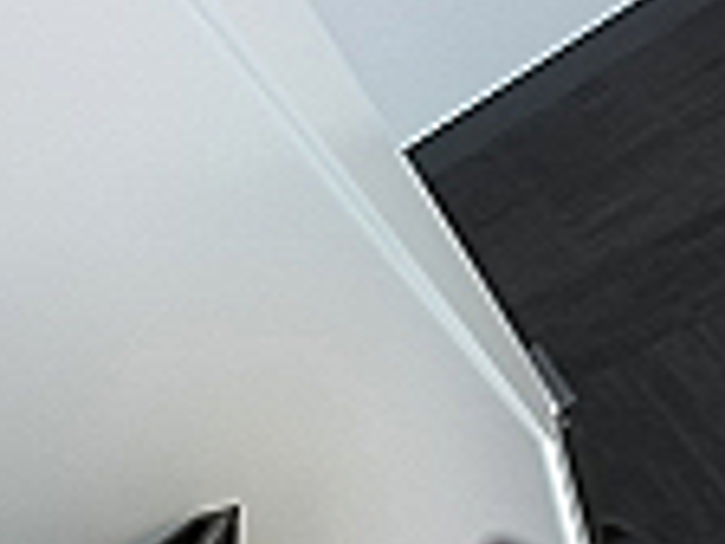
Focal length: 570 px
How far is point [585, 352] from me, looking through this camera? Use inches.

34.7in

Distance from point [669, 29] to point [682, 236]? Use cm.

45.0cm

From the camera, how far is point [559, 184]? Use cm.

104.2cm

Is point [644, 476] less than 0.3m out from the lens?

No

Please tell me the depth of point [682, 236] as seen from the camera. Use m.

0.905m

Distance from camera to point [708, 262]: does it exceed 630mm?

Yes

